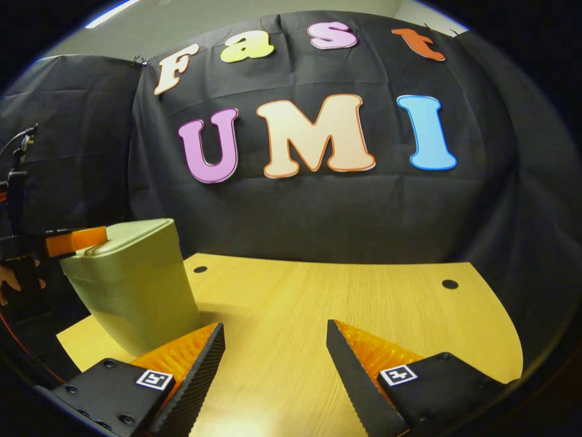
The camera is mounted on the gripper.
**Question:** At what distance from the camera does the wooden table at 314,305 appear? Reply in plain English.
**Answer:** The wooden table at 314,305 sits 481mm from the camera.

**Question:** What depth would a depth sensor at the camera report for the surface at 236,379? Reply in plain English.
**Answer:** The estimated depth of the surface at 236,379 from the camera is 261mm.

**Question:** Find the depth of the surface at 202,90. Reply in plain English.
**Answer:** The camera depth at the surface at 202,90 is 674mm.

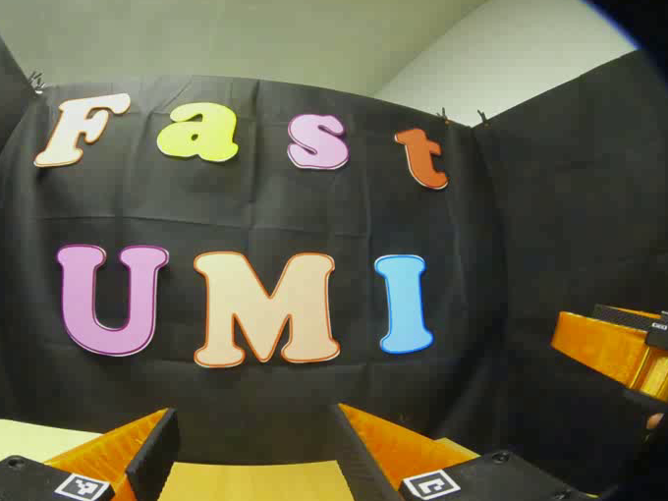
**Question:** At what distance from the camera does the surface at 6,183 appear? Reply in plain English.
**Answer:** The surface at 6,183 sits 501mm from the camera.

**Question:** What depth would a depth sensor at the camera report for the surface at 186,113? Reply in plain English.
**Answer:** The estimated depth of the surface at 186,113 from the camera is 753mm.

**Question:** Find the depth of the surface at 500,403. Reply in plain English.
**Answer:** The camera depth at the surface at 500,403 is 665mm.

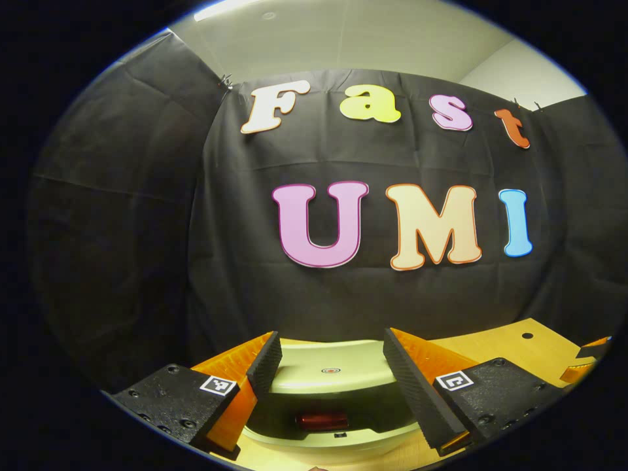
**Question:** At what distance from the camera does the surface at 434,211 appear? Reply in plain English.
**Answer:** The surface at 434,211 sits 581mm from the camera.

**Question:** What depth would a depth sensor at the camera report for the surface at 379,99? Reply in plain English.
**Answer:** The estimated depth of the surface at 379,99 from the camera is 610mm.

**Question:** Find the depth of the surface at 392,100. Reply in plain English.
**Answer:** The camera depth at the surface at 392,100 is 601mm.

